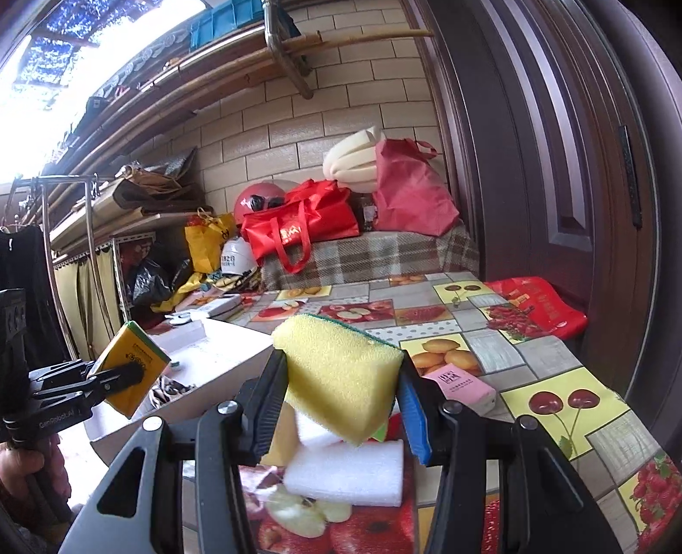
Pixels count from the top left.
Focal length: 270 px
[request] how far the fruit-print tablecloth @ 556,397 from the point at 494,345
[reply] 133 mm
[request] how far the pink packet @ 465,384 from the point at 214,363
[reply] 366 mm
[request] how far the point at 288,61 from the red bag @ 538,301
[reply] 1131 mm
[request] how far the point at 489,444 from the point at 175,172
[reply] 1451 mm
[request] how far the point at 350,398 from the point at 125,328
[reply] 198 mm
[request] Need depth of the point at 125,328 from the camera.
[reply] 167 mm
